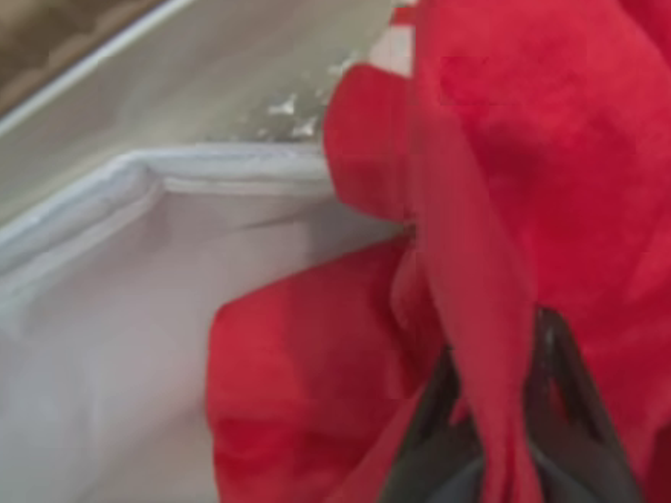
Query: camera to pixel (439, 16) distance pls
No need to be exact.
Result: About 4in
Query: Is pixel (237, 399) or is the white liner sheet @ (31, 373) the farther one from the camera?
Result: Pixel (237, 399)
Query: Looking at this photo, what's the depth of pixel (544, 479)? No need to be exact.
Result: About 3in
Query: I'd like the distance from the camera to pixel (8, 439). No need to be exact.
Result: About 5in
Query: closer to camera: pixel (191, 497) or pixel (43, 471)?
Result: Pixel (43, 471)
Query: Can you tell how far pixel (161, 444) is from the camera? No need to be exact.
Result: About 6in
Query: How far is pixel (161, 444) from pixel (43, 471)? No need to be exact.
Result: About 1in
